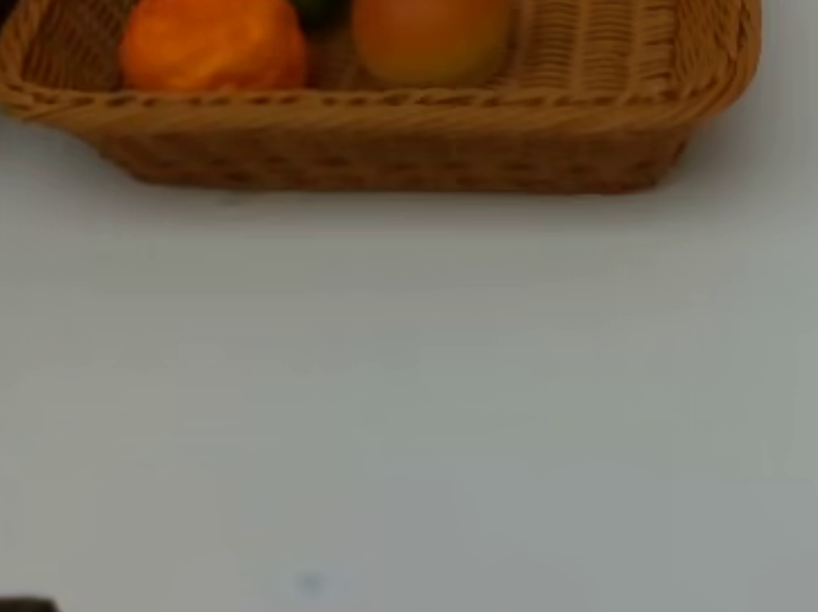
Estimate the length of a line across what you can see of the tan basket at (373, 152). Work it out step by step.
Physical span ≈ 29.3 cm
Opposite edges: (14, 12), (762, 12)
Apparent span = 762 - 14 = 748 px
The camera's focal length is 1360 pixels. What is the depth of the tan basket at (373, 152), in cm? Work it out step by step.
Distance = focal length * physical span / apparent span = 1360 * 29.3 / 748 = 53.3 cm
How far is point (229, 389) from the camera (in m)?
0.499
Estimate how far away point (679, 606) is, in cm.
42.0
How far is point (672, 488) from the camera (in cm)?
45.0
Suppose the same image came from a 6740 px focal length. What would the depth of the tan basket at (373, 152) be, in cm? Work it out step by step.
Distance = focal length * physical span / apparent span = 6740 * 29.3 / 748 = 264.0 cm
